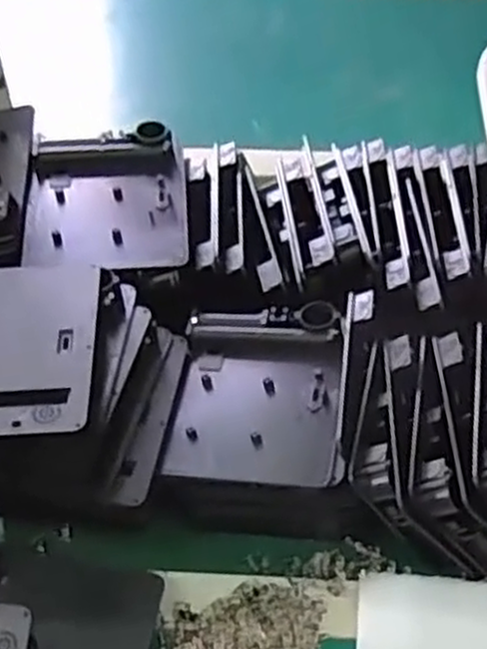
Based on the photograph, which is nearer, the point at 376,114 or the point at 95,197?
the point at 95,197

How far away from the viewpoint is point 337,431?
18.50 inches

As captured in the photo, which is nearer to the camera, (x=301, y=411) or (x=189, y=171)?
(x=301, y=411)

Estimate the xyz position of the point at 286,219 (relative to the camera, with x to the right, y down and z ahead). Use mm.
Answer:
(30, -70, 584)

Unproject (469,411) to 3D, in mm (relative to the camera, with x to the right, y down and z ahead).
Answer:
(137, 54, 480)

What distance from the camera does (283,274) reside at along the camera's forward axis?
546 mm

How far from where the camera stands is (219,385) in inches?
20.09

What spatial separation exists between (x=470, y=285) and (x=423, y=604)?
21.3 cm

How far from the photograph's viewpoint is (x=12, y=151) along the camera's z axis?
2.025ft

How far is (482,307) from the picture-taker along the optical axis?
53.2 centimetres

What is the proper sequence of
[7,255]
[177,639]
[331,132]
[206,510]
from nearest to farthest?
[177,639]
[206,510]
[7,255]
[331,132]

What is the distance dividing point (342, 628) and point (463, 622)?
81mm

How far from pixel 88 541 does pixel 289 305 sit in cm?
21.1

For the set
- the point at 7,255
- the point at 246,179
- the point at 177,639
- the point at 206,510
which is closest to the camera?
the point at 177,639

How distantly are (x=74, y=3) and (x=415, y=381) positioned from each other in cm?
66.1

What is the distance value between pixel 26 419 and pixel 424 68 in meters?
0.656

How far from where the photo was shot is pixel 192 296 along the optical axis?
543 millimetres

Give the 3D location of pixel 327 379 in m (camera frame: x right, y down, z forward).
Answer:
(0.053, 0.036, 0.498)

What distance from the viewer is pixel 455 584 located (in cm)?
48.1

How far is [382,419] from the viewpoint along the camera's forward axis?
1.567 feet

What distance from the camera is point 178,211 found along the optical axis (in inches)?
22.87

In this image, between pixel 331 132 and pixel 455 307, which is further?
pixel 331 132

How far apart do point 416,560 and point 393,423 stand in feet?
0.298
